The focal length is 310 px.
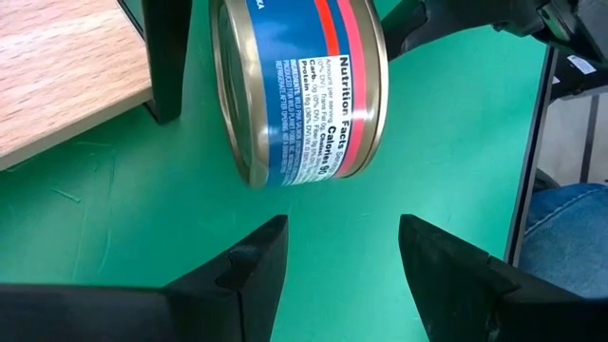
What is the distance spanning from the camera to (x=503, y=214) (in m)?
0.23

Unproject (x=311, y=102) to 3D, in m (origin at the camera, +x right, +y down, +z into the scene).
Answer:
(0.001, -0.022, 0.094)

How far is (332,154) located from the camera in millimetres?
105

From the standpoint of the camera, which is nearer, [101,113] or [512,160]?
[101,113]

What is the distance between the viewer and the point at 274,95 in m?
0.09

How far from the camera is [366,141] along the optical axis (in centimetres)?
10.6

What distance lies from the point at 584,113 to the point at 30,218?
215.5cm

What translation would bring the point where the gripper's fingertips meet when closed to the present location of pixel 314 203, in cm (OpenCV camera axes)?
(-0.6, -0.3, 6.0)

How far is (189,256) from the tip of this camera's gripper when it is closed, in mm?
74

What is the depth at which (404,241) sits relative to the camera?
9.8 centimetres

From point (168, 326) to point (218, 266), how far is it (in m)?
0.02

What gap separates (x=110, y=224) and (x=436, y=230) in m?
0.13

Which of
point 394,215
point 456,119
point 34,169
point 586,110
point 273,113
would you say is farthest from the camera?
point 586,110

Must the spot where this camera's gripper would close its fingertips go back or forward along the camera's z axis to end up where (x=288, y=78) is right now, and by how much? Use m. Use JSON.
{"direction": "back", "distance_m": 0.019}

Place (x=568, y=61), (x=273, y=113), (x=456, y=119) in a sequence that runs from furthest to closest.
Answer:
(x=568, y=61), (x=456, y=119), (x=273, y=113)

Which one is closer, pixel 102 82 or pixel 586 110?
pixel 102 82

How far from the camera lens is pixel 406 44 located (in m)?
0.13

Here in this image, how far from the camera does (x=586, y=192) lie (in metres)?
0.50

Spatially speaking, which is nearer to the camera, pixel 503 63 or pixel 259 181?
pixel 259 181

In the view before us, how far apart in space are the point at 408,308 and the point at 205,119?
0.16 m

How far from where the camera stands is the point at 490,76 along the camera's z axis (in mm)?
241

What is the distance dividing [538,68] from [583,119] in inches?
70.77

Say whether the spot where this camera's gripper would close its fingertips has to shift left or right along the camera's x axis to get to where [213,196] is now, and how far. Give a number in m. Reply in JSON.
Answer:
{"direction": "left", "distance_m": 0.055}

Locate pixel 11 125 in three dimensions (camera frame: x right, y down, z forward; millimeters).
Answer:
(-80, -13, 83)

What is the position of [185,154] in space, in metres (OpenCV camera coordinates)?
(-0.057, -0.009, 0.144)

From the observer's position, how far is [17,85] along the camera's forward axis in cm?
8.4

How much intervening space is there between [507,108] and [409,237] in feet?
0.70
